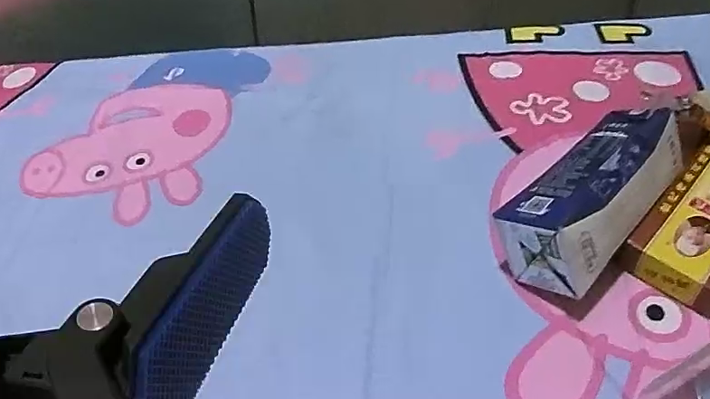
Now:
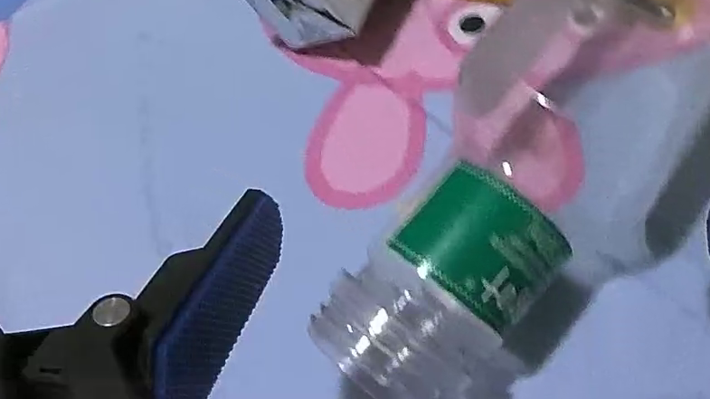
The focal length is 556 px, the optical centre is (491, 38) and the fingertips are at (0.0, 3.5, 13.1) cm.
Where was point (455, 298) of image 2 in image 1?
out of view
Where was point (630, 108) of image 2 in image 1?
out of view
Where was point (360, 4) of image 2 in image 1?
[589, 280]
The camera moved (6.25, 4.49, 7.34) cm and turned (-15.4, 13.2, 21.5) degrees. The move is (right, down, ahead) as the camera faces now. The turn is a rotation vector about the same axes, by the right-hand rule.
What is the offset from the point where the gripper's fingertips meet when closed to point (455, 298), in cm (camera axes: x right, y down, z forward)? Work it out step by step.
Same point in image 1: out of view, so can't triangulate
Depth ≈ 10.6 cm
Right of the camera ≈ -0.8 cm
Down from the camera ≈ 5.4 cm
From the fingertips = (right, down, depth) - fingertips = (-0.8, 5.4, 10.6) - (0.0, 3.5, 13.1) = (-0.8, 1.9, -2.5) cm
Between the fingers? maybe
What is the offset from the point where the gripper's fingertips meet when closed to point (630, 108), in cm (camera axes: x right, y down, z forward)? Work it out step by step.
Same point in image 1: out of view, so can't triangulate
Depth ≈ 18.7 cm
Right of the camera = (x - centre x) × depth / focal length = (630 - 491) × 18.7 / 556 = 4.7 cm
Down from the camera = (y - centre y) × depth / focal length = (108 - 38) × 18.7 / 556 = 2.4 cm
From the fingertips = (right, down, depth) - fingertips = (4.7, 2.4, 18.7) - (0.0, 3.5, 13.1) = (4.7, -1.1, 5.6) cm
Between the fingers? no
